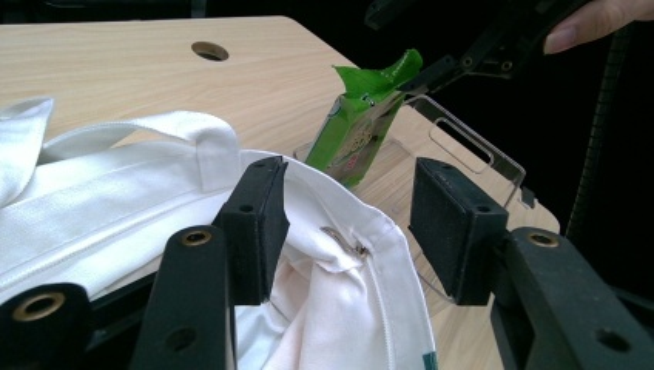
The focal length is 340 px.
[request] Depth-wise, the spot at (380, 304) or the spot at (411, 125): which comes first?
[reply] The spot at (380, 304).
[request] For the log: distance between the spot at (357, 309) and the spot at (552, 349)? A rough figure will do.
[reply] 6 inches.
[request] How far into the scene is the spot at (552, 349), counting from the camera? A rough figure will do.
[reply] 2 inches.
[request] Looking at this photo, is the spot at (262, 225) farther from the camera than the spot at (357, 309)?
[reply] No.
[request] Give the depth of the spot at (349, 216) relative to the camera. A rough figure will do.
[reply] 8 inches.
[request] Tell me the distance between the spot at (262, 225) and the spot at (380, 304). A rough figure will do.
[reply] 6 inches.
[request] From this vantage point, how far off is the spot at (341, 248)? A rough figure will do.
[reply] 8 inches.
